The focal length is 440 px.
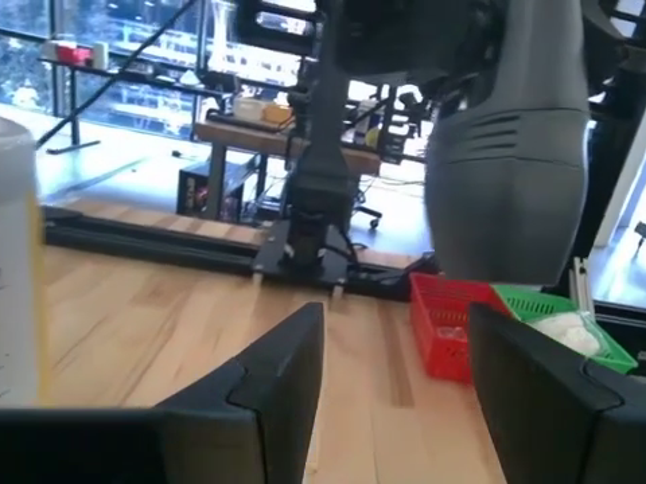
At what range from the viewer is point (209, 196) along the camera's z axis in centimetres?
194.6

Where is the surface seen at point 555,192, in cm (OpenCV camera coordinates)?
(5.6, -1.2, 10.0)

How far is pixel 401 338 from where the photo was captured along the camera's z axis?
1.685 ft

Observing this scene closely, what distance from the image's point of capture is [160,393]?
1.224 feet

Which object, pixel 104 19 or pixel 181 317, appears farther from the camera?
pixel 104 19

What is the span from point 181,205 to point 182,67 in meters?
2.043

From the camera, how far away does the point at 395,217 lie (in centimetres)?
389.4

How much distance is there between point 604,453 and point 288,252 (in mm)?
555

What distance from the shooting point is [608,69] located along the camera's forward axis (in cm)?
11.1

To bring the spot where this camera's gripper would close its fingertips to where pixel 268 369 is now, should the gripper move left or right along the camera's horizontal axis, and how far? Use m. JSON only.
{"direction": "left", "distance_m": 0.029}

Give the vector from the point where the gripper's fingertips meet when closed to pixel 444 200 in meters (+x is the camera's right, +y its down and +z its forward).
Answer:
(0.012, -0.031, 0.006)

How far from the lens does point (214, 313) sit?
0.500m

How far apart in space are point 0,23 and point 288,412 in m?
5.490

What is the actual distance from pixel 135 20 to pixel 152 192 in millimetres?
1897

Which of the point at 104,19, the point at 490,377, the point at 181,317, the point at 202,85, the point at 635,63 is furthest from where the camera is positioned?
the point at 104,19

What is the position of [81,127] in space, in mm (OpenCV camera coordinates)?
(-2236, -1070, 4254)

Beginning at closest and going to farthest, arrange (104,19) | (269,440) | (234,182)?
(269,440), (234,182), (104,19)

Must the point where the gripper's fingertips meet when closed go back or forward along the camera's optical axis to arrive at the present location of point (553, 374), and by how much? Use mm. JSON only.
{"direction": "back", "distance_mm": 43}

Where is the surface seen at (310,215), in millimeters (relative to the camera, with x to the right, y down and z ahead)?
(-15, -34, 573)

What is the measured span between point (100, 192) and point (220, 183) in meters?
1.650

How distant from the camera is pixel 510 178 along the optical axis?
101 mm

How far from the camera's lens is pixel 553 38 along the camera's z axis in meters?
0.104

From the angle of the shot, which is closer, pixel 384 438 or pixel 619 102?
pixel 619 102

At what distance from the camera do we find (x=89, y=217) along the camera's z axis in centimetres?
65.1

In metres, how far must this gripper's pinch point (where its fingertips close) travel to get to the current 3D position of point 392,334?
0.424

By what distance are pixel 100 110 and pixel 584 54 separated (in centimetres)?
476.9

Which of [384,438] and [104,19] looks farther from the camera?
[104,19]
